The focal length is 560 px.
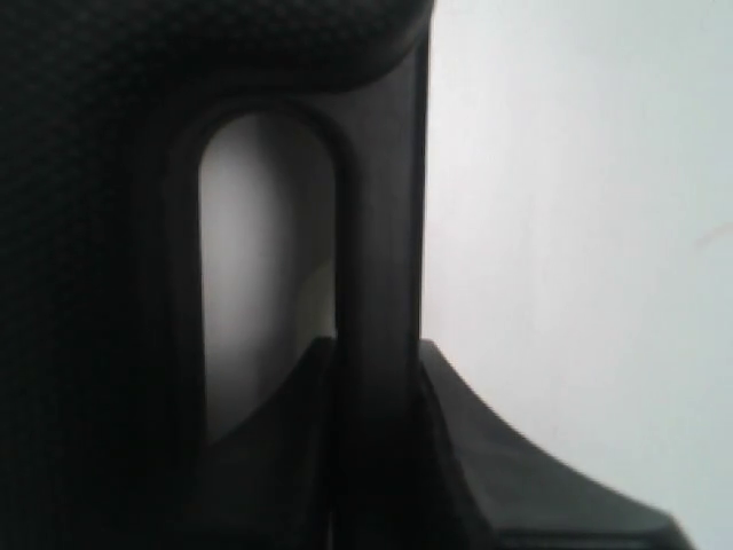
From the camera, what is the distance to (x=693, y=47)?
0.146 meters

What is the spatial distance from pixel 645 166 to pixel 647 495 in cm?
9.4

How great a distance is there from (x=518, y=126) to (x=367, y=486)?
92 millimetres

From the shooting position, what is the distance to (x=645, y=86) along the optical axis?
0.145 meters

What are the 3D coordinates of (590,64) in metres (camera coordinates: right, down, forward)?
(0.056, -0.047, 0.142)

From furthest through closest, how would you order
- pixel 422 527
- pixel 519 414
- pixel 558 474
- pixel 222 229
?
pixel 519 414 → pixel 222 229 → pixel 422 527 → pixel 558 474

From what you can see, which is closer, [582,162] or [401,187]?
[401,187]

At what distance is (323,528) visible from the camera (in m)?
0.083

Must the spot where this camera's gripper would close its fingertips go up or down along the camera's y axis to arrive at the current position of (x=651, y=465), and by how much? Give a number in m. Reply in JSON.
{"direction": "down", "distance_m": 0.027}

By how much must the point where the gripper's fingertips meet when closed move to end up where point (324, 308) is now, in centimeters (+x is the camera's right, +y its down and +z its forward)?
(-1.2, -2.0, 1.8)

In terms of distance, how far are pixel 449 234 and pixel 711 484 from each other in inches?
4.39

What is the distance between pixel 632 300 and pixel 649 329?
0.033 ft

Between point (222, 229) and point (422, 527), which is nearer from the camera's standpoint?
point (422, 527)

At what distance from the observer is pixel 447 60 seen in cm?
13.6

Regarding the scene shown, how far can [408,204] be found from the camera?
88 millimetres

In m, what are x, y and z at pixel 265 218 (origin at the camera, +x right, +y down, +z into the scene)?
(-0.024, -0.008, 0.133)

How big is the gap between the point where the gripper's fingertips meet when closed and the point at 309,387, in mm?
32

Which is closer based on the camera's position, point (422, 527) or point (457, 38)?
point (422, 527)

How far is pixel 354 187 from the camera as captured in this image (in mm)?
86

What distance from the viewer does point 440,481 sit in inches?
2.71

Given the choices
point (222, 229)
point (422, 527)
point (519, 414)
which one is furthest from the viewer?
point (519, 414)

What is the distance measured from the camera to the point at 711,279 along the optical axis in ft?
0.515

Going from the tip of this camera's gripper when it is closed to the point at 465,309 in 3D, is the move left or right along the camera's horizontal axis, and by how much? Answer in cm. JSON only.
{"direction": "right", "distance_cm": 2.4}

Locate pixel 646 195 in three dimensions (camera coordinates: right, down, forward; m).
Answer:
(0.074, -0.015, 0.150)

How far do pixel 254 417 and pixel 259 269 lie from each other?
0.055 meters

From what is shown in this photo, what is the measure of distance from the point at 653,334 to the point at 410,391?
0.308ft

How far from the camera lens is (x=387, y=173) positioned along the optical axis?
0.086m
